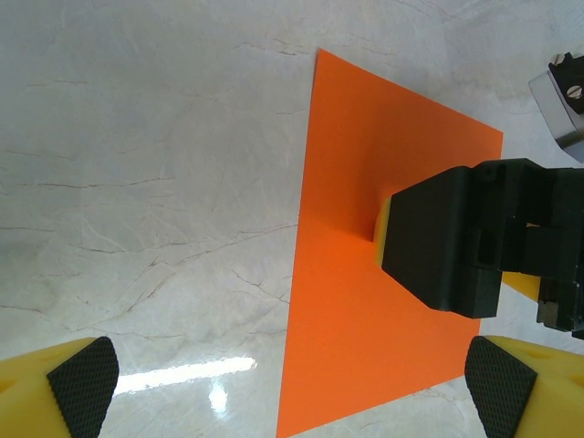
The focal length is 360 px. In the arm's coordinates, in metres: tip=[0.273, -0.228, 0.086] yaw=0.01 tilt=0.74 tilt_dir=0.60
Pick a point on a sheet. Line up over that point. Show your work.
Sheet: pixel (365, 310)
Where the gripper would land: (188, 297)
Offset right in the image ≈ 0.106 m
Offset up in the image ≈ -0.027 m
Image right, in the arm's axes = (cos(yaw), sin(yaw)) = (cos(0.01), sin(0.01)) = (1.000, 0.010)
Image up, in the arm's axes = (-sin(yaw), cos(yaw)) = (-0.010, 1.000)
Move = offset right * image right + offset up * image up = 0.106 * (1.000, 0.010) + (-0.027) * (-0.010, 1.000) = (0.106, -0.026) m
Target = tip + move = (0.273, -0.228) + (0.106, -0.026) = (0.379, -0.254) m
Length of the move = sqrt(0.106^2 + (-0.026)^2) = 0.109 m
Lined up already (within 0.02 m)? 0.109 >= 0.02, so no
